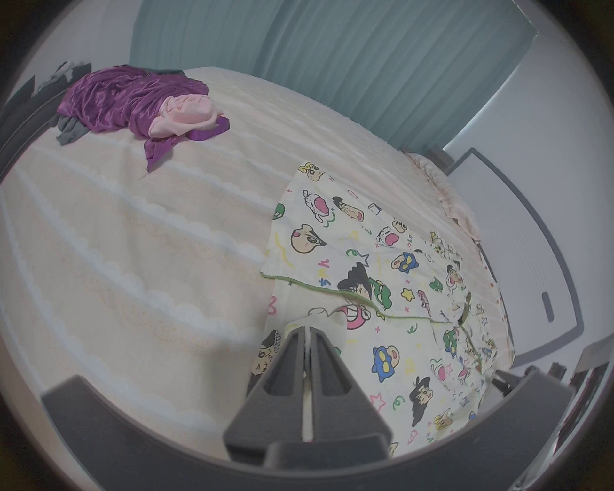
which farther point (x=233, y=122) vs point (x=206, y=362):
point (x=233, y=122)
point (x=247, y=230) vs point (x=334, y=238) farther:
point (x=334, y=238)
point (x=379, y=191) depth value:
0.38 m
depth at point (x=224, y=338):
0.11 m
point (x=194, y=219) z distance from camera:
0.15 m
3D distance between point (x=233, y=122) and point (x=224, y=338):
0.39 m
